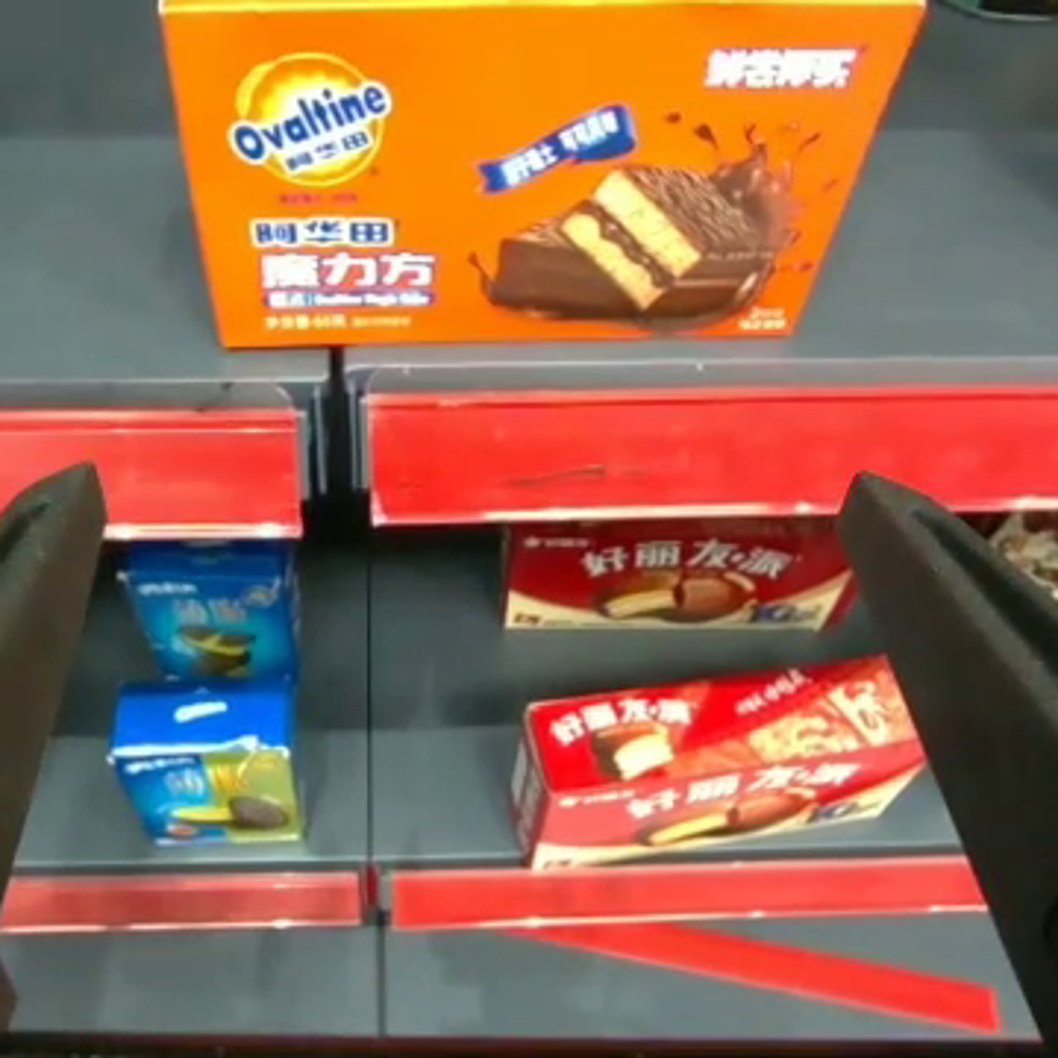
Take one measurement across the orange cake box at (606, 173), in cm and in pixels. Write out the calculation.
Physical size: about 17.9 cm
Endpoints: (189, 173), (856, 173)
Apparent size = 856 - 189 = 667 px
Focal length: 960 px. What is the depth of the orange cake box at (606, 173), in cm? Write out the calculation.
Depth = focal length * physical size / apparent size = 960 * 17.9 / 667 = 25.8 cm
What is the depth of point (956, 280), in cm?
31.9
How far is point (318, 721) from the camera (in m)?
0.680
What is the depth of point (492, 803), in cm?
64.4
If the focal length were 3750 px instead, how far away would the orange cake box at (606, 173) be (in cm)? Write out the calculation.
Depth = focal length * physical size / apparent size = 3750 * 17.9 / 667 = 100.6 cm
